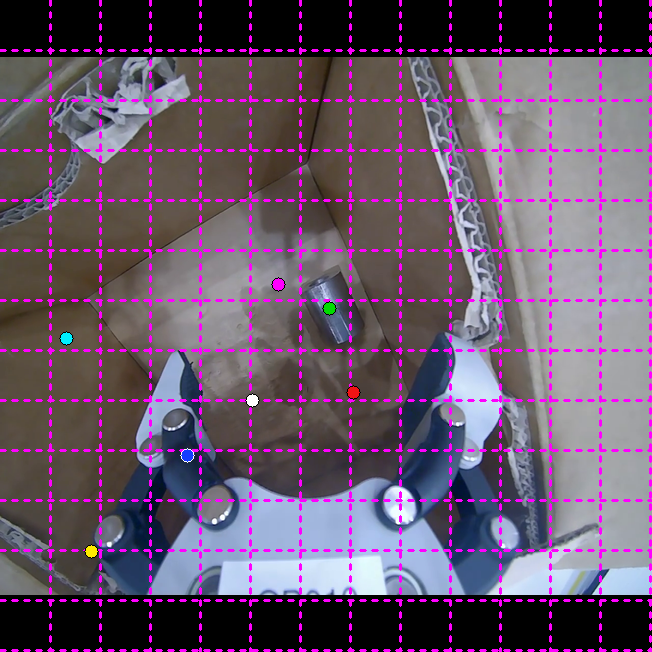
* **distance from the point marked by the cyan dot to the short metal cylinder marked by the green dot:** 8.0 inches
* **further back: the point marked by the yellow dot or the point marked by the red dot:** The point marked by the red dot
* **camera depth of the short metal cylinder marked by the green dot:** 8.0 inches
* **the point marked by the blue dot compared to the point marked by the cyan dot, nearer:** The point marked by the blue dot
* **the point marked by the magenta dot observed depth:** 8.7 inches
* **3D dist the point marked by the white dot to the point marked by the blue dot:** 7.2 inches
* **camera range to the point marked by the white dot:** 9.6 inches
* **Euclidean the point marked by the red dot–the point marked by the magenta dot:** 5.2 inches
